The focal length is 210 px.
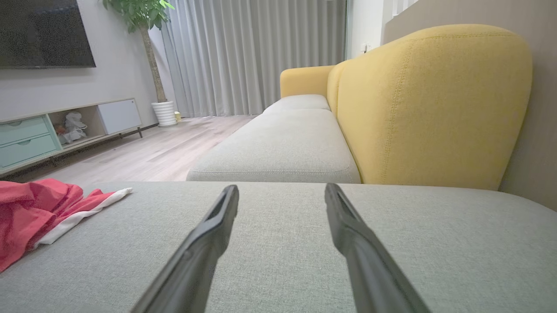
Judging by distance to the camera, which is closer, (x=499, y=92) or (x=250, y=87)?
(x=499, y=92)

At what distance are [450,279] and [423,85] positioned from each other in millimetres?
391

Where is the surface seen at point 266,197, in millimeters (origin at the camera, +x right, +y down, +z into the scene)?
(-24, 45, 408)

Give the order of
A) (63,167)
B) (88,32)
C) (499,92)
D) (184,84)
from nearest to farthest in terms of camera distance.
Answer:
(499,92) < (63,167) < (88,32) < (184,84)

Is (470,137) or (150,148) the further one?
(150,148)

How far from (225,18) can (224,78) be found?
34.35 inches

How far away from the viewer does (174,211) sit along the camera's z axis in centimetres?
37.9

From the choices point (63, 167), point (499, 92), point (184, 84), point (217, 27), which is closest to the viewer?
point (499, 92)

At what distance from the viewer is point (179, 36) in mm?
3504

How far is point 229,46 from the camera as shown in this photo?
347.2cm

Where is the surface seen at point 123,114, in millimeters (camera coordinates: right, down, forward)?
(-1798, -680, 2433)

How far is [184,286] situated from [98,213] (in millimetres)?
464

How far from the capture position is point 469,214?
1.067 feet

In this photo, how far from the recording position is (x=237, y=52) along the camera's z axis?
11.458 ft

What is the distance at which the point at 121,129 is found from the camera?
2.416 meters

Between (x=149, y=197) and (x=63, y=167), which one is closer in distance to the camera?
(x=149, y=197)

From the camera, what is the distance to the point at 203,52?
356.3 centimetres

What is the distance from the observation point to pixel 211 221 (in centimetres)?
8.4

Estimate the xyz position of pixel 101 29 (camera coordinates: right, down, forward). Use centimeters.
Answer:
(-210.2, -170.9, 242.1)

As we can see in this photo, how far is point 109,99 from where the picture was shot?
2.567 m

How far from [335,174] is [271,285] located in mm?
436

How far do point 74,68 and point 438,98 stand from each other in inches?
124.85

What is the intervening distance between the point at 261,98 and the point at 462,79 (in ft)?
11.737
